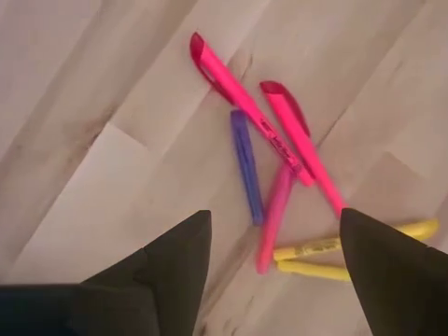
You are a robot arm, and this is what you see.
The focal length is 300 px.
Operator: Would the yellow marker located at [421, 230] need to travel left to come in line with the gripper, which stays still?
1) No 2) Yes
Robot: 2) Yes
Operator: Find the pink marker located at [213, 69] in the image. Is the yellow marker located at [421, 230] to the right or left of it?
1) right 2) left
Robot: 1) right
